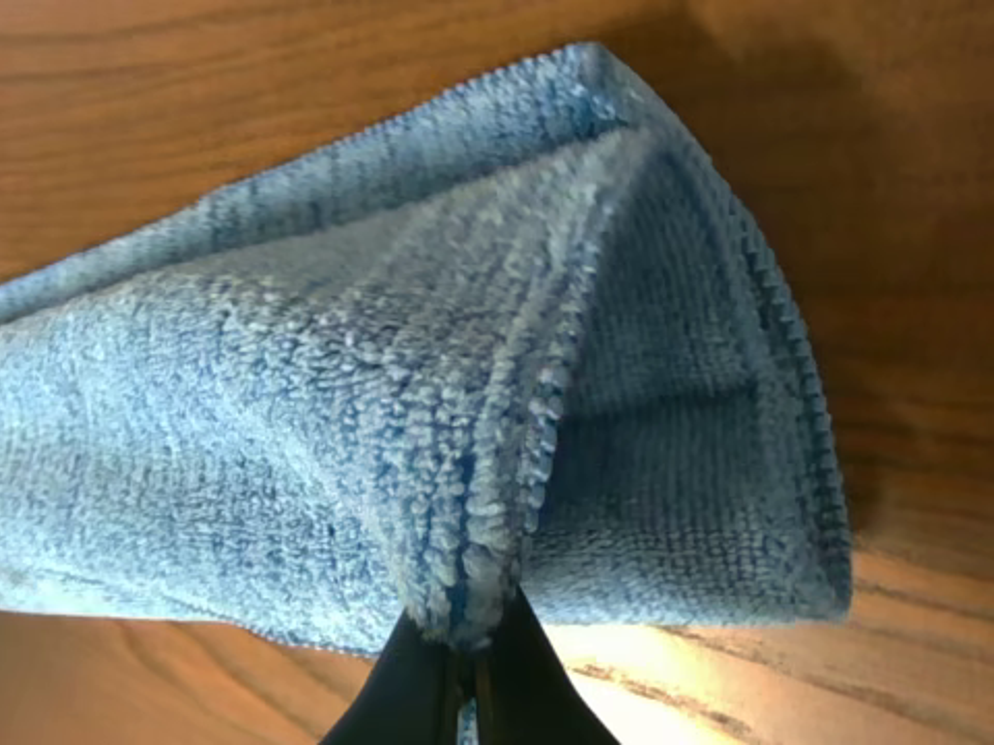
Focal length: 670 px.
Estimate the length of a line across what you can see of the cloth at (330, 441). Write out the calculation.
True size ≈ 11.0 cm
Edges: (308, 155), (347, 648)
Apparent size = sqrt((347 - 308)^2 + (648 - 155)^2) = 495 px
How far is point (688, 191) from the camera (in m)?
0.104
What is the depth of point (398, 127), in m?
0.141
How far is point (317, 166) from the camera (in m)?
0.154
